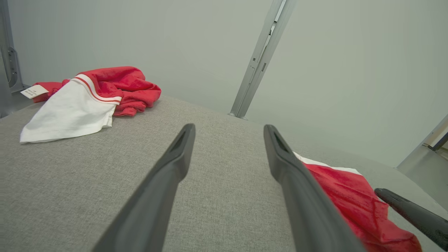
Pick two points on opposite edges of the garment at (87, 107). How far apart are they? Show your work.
Real span: about 9.8 cm
Edge pixels: (81, 73), (93, 132)
Span in pixels = sqrt((93 - 81)^2 + (132 - 73)^2) = 60 px
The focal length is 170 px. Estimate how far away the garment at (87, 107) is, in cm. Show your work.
Depth = focal length * real span / span in pixels = 170 * 9.8 / 60 = 27.8 cm
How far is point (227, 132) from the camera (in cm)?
38.6
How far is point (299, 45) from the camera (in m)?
0.668
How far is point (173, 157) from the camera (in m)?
0.078
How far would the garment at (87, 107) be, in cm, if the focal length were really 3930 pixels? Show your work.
Depth = focal length * real span / span in pixels = 3930 * 9.8 / 60 = 641.9 cm
